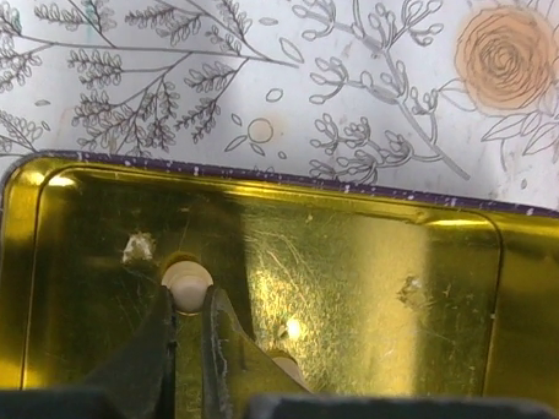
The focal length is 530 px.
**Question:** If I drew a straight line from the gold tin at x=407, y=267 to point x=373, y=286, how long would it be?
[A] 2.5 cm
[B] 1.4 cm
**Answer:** B

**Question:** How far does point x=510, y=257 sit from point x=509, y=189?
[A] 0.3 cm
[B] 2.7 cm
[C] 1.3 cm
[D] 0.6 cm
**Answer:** B

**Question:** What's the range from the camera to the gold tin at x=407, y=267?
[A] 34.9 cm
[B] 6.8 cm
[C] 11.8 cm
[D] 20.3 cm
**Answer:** D

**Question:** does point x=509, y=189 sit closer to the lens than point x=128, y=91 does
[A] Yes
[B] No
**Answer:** B

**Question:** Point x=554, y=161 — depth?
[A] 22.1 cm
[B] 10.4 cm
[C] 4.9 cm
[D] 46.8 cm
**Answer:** A

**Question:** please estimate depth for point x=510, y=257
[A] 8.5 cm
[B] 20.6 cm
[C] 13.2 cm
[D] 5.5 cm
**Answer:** B

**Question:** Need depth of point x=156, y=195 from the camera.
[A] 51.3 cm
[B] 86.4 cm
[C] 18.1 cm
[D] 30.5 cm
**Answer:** C

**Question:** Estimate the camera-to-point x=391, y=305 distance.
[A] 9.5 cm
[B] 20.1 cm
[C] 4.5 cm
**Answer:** B

